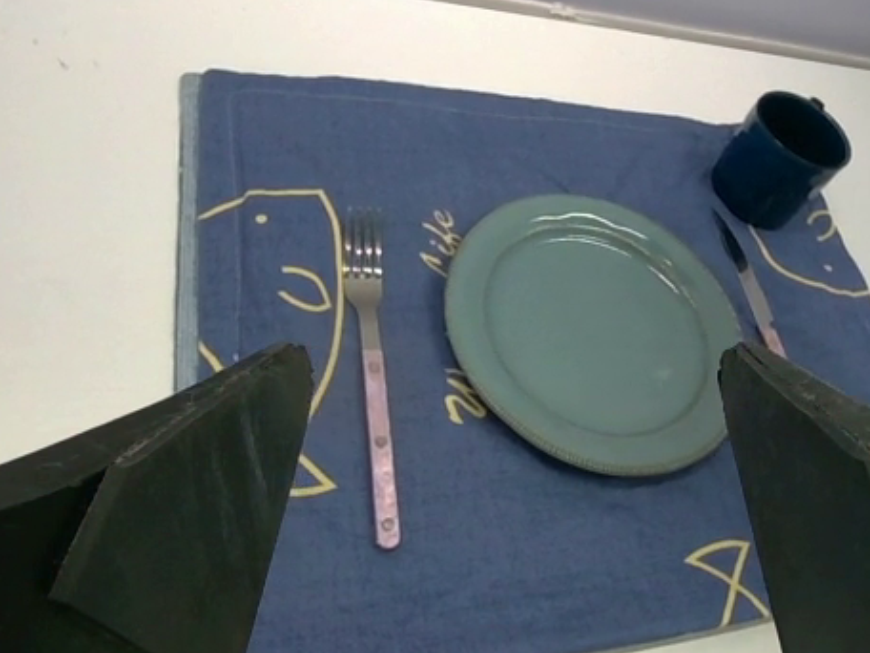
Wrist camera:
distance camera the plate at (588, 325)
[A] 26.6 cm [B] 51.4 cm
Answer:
B
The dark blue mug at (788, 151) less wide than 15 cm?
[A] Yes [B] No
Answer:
A
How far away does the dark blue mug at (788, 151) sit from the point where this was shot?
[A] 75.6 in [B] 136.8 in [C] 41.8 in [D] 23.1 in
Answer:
D
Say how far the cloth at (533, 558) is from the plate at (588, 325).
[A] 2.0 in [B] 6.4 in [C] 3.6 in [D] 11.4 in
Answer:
B
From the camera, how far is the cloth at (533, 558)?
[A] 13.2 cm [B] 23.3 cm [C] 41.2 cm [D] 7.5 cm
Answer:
C
